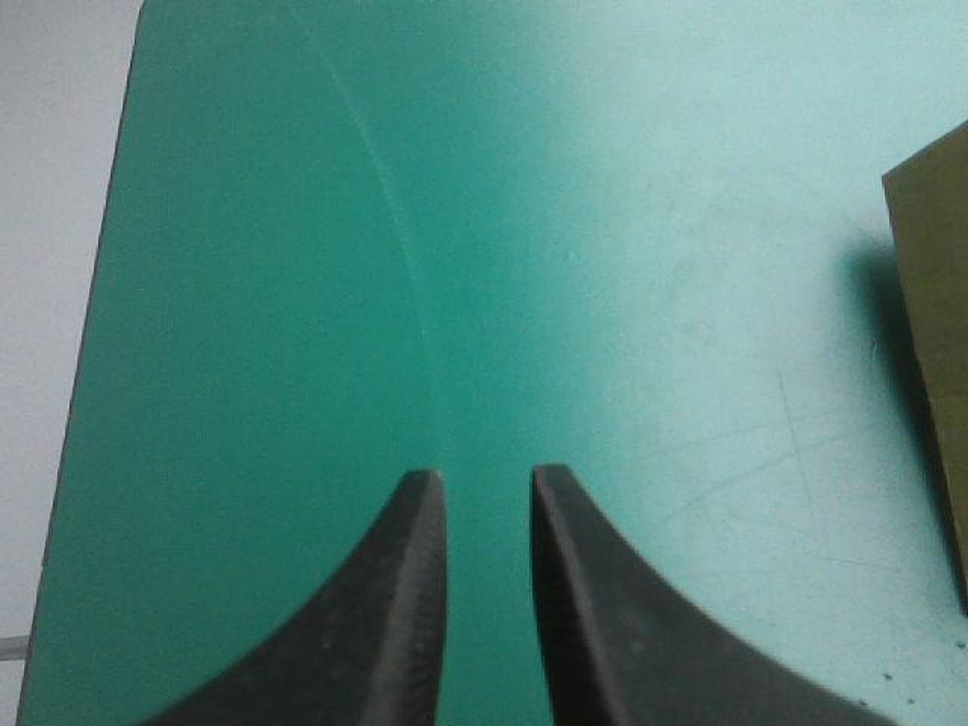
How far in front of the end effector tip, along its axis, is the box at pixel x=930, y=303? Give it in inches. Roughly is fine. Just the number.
7
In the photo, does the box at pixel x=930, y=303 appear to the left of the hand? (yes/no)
no
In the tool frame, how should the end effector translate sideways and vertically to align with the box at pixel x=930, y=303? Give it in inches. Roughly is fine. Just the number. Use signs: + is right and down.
(7, 1)
